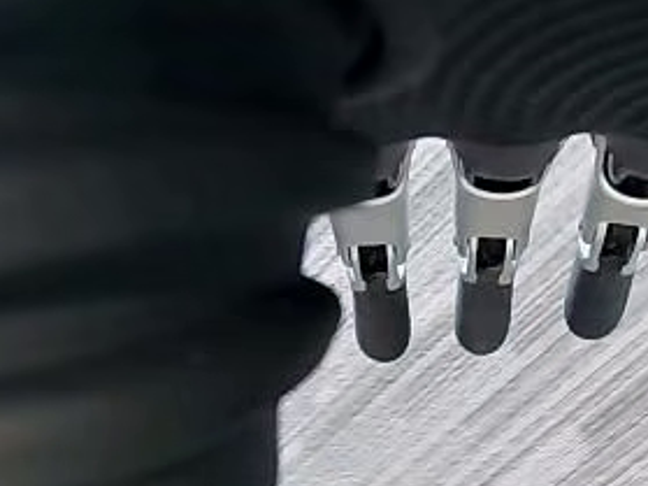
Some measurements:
Estimate the distance from the camera to the surface at (382, 215).
A: 8 centimetres
B: 13 centimetres
C: 37 centimetres
D: 22 centimetres
B
I'd like to know the distance between the surface at (142, 61) and the surface at (56, 375).
A: 2 centimetres
B: 1 centimetre
A
depth from camera for the surface at (31, 5)
A: 6 centimetres
B: 3 centimetres
C: 9 centimetres
D: 4 centimetres
D
Estimate the distance from the camera to the surface at (365, 391).
A: 124 centimetres
B: 71 centimetres
B
Given the surface at (142, 61) and the surface at (449, 456), return the one closer to the camera.
A: the surface at (449, 456)
B: the surface at (142, 61)
B
